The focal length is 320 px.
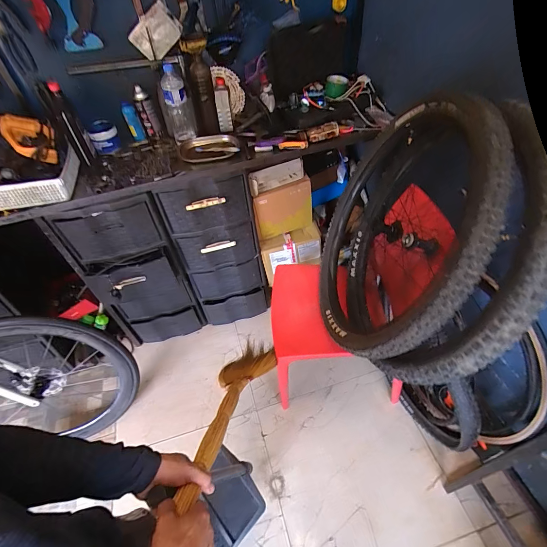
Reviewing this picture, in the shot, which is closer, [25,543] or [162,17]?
[25,543]

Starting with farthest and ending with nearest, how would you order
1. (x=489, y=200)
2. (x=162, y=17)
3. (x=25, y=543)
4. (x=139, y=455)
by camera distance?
(x=162, y=17) > (x=489, y=200) > (x=139, y=455) > (x=25, y=543)

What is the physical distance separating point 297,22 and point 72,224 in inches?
41.65

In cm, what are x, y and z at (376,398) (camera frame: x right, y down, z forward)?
(43.0, 52.2, 133.8)

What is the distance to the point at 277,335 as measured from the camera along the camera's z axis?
3.571 feet

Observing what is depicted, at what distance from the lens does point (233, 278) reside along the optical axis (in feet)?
4.630

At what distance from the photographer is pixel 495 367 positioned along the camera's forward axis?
102.9 cm

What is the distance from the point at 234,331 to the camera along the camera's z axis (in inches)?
62.27

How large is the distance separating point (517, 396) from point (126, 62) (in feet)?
5.310

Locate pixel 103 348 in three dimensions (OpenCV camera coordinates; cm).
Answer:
(-60.9, 26.8, 114.7)

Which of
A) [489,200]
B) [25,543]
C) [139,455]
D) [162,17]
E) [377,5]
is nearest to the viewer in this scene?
[25,543]

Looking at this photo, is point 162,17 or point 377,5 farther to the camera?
point 377,5

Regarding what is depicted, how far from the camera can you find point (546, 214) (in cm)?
52.4

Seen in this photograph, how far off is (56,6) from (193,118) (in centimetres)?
46.8

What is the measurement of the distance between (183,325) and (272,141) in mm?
922

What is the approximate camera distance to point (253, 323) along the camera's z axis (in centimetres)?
160.5

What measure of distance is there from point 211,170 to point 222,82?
0.337 metres

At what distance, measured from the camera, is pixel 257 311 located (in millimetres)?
1599

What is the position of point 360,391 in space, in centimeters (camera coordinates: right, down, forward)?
(37.4, 50.5, 137.1)

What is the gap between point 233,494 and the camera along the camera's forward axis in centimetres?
93.0

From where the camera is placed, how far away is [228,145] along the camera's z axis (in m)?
1.120

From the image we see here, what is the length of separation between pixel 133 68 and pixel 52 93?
26.7 cm

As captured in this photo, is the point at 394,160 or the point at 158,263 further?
the point at 158,263
